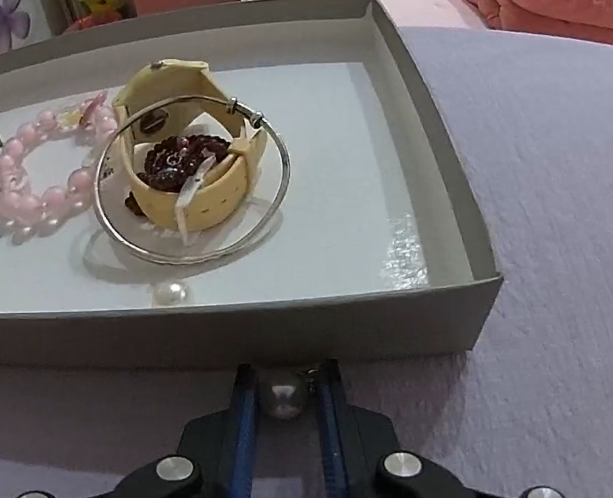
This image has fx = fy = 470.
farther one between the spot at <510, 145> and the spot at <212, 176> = spot at <510, 145>
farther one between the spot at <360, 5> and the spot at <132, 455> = spot at <360, 5>
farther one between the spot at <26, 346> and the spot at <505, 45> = spot at <505, 45>
